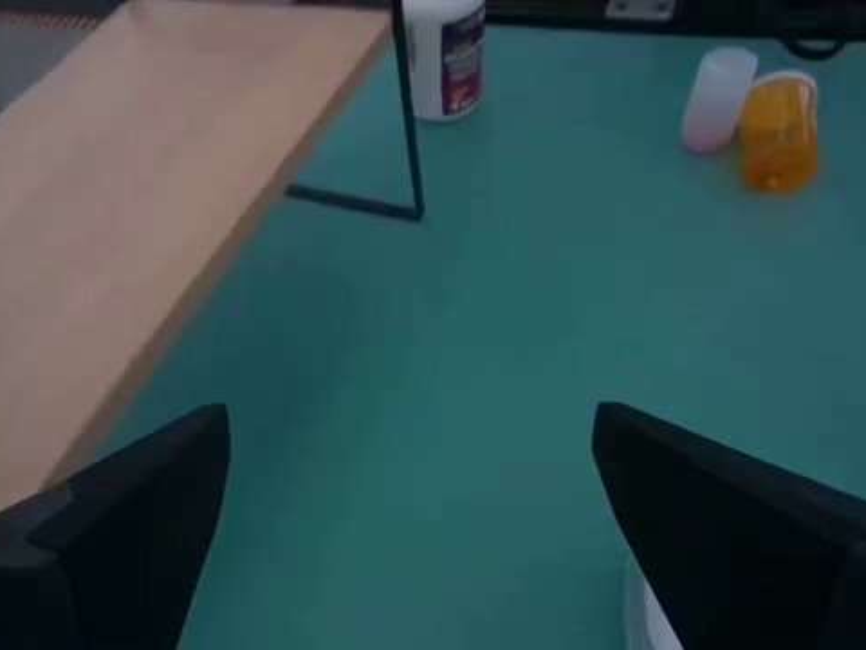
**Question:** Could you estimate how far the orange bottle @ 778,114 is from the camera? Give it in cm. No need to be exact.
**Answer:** 36 cm.

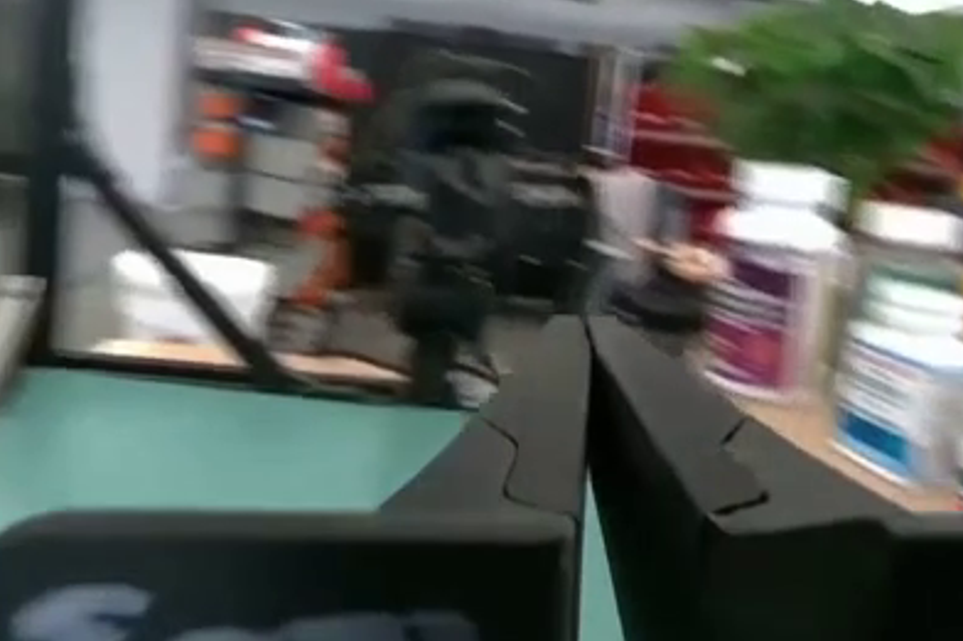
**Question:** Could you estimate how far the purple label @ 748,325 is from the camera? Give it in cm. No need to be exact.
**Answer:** 44 cm.

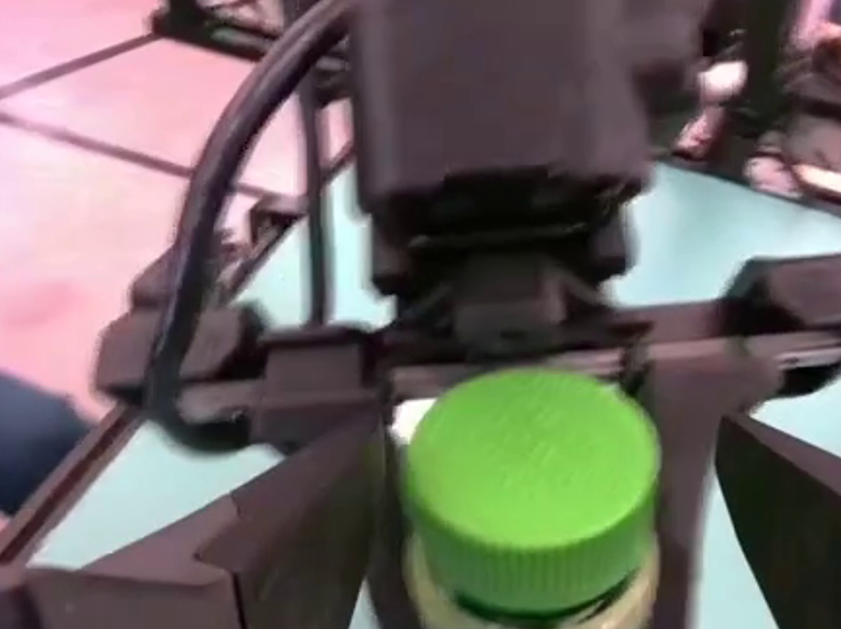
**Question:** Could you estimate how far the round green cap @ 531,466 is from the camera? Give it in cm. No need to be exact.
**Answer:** 10 cm.

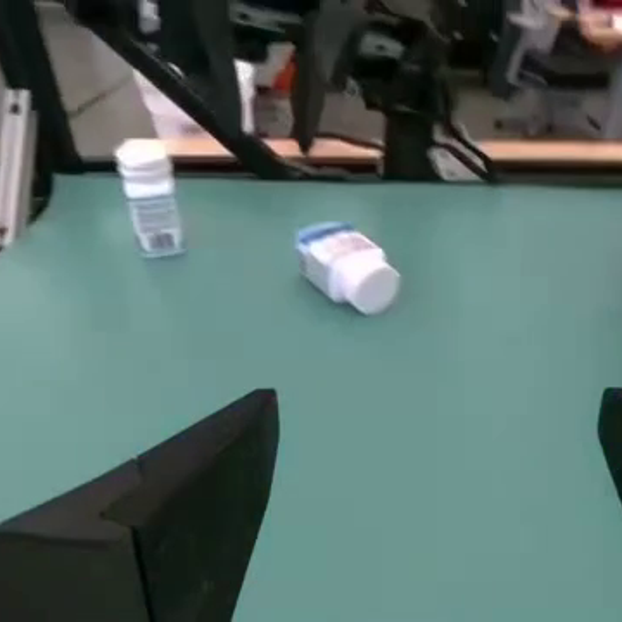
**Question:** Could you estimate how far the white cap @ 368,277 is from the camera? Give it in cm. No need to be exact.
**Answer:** 39 cm.

